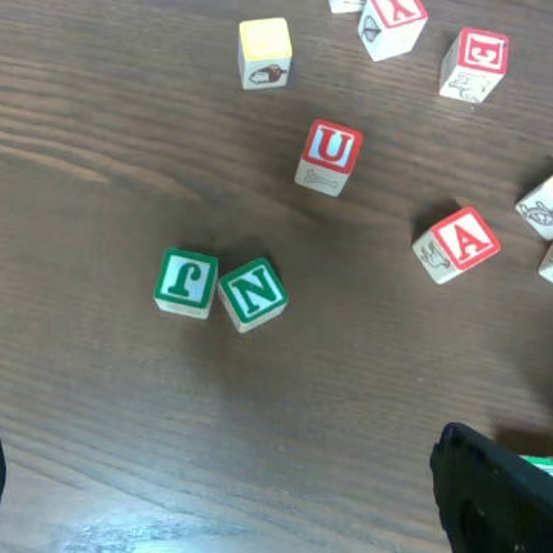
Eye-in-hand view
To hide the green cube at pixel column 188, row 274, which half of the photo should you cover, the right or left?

left

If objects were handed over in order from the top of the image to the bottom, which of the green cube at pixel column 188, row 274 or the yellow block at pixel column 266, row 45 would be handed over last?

the green cube

